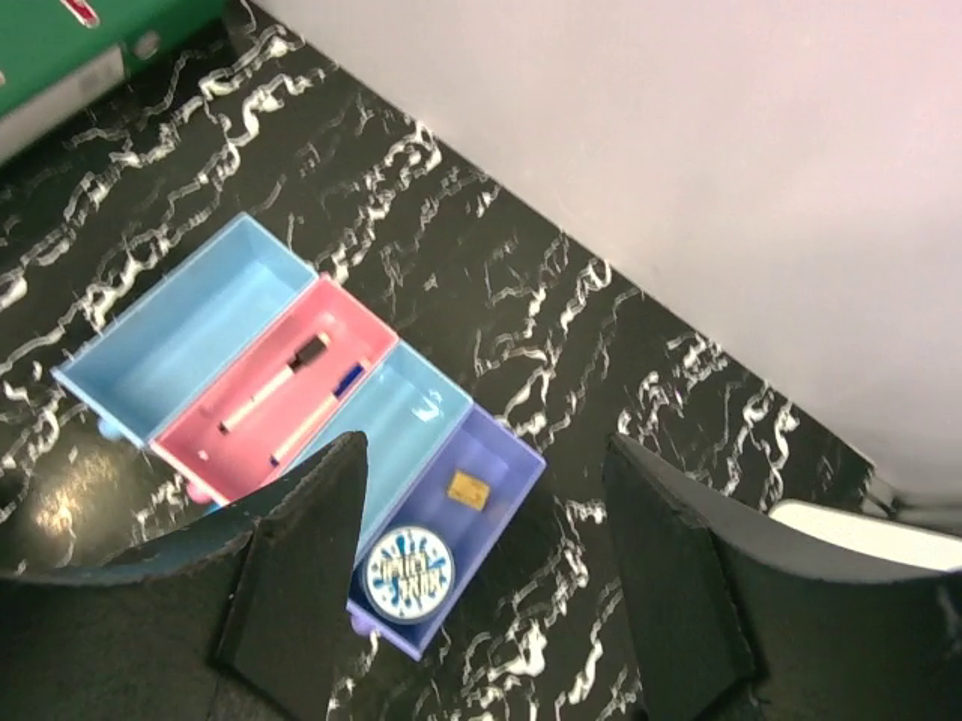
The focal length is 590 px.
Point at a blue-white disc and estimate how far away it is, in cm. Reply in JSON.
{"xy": [409, 567], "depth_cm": 40.6}
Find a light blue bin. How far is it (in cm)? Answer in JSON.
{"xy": [139, 374], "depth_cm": 45.0}
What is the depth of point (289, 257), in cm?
44.0
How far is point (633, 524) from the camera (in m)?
0.115
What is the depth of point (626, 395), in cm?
57.2
